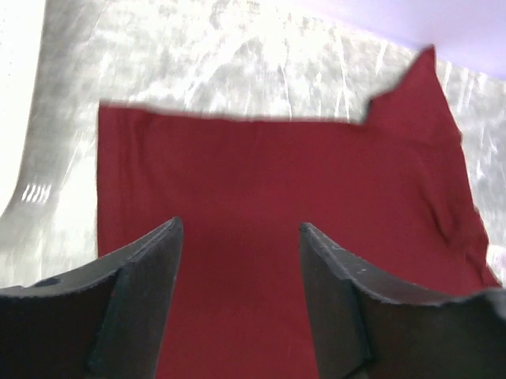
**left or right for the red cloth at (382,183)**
right

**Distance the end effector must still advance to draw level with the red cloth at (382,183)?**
22.4 cm

